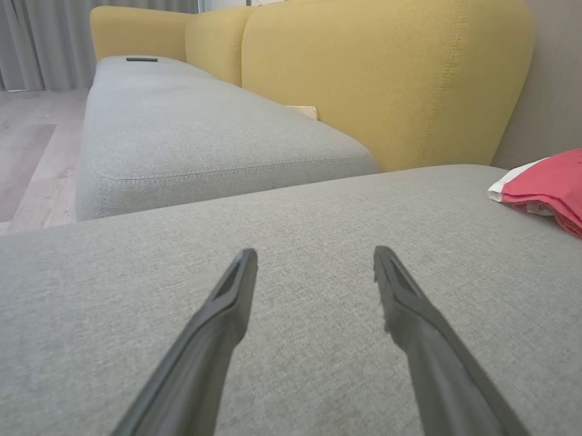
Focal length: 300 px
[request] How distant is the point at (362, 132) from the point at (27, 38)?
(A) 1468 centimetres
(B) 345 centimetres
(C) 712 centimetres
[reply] B
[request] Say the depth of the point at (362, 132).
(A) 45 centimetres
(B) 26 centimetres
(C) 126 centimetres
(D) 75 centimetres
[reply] D
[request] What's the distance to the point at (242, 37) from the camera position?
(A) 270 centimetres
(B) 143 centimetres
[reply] B
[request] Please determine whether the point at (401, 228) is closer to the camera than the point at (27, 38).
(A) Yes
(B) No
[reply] A
